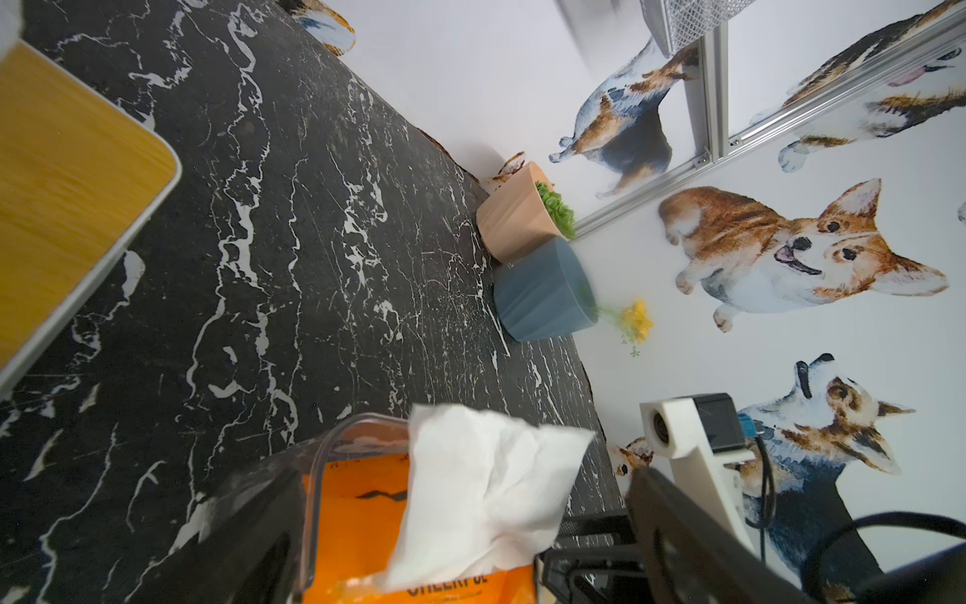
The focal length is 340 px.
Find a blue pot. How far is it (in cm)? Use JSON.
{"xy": [541, 290], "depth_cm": 46.6}
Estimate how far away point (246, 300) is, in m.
0.226
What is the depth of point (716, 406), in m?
0.223
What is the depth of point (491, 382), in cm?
43.6
